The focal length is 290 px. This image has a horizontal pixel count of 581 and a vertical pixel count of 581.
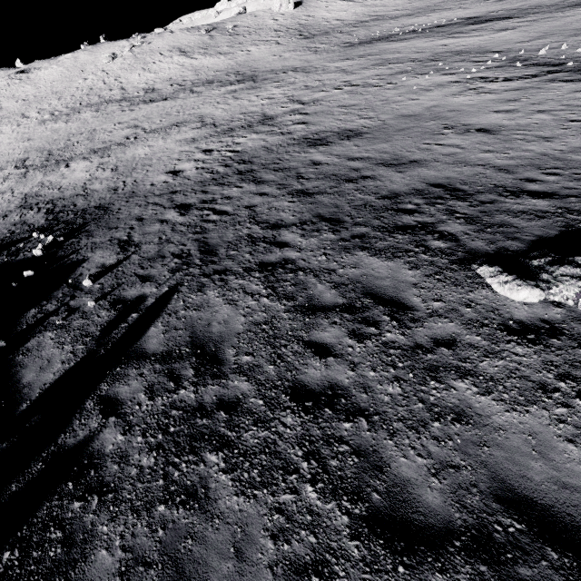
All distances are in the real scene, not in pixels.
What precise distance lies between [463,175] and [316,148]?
294 inches

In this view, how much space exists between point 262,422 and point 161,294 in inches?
189

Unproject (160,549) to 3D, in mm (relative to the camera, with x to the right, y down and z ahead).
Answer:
(-1657, 3297, 3695)

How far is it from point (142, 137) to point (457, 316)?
2739 cm

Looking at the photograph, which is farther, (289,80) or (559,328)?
(289,80)

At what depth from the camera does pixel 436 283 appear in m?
6.54

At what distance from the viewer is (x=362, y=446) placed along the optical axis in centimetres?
430

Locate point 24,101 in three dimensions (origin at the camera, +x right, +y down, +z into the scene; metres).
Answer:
(-40.53, -28.89, 44.34)

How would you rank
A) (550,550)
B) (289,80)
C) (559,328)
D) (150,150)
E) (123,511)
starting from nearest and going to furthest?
(550,550) < (123,511) < (559,328) < (150,150) < (289,80)

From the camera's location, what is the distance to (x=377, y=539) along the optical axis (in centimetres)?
347

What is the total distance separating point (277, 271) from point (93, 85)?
5364 cm

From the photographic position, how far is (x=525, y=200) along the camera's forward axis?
8523mm

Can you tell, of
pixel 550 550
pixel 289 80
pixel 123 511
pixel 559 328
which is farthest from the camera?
pixel 289 80

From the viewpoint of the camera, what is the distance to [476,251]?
7.15 metres

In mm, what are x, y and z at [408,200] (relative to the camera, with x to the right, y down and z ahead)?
(3919, -2988, 9609)

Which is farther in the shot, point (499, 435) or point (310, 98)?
point (310, 98)

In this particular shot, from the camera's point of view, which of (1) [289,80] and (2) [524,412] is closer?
(2) [524,412]

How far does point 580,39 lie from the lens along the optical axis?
19.9 m

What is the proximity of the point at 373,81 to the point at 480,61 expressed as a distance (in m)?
7.36

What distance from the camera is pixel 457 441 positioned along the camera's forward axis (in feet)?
13.6

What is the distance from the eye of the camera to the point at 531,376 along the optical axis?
4.65 meters

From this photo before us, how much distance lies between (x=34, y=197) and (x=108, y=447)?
21097 millimetres

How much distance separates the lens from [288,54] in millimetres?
38156
